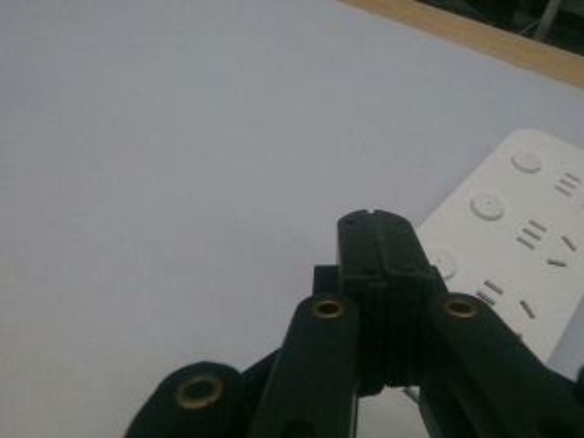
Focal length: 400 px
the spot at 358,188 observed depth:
0.223 m
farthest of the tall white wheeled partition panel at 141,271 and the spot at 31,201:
tall white wheeled partition panel not visible
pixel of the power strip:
535,238
